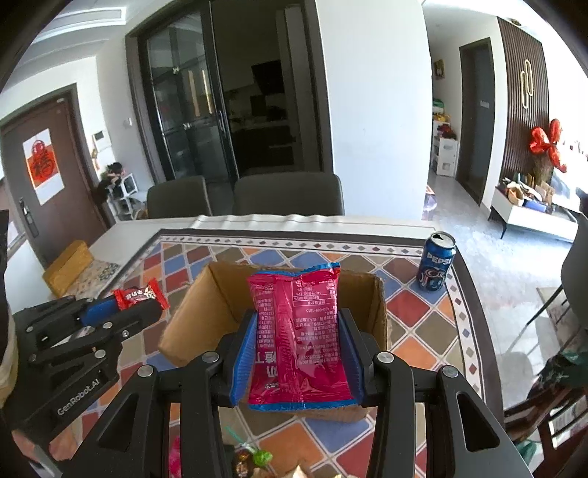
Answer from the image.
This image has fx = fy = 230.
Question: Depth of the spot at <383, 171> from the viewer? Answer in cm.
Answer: 122.7

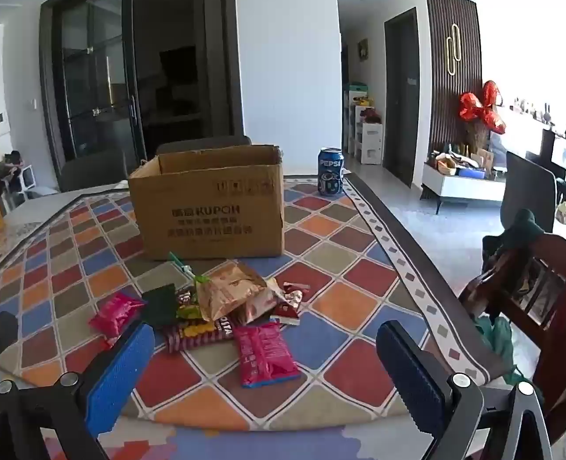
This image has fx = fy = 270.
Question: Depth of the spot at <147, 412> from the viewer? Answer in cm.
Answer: 18.9

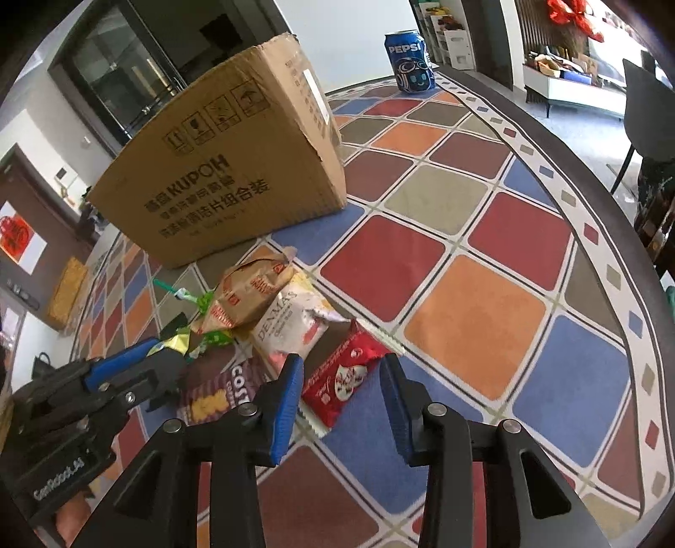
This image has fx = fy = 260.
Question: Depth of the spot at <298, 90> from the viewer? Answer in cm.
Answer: 13.8

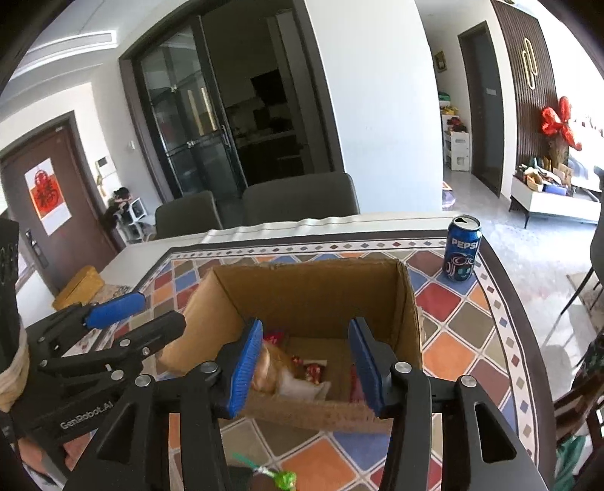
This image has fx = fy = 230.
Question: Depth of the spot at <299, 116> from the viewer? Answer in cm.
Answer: 134.5

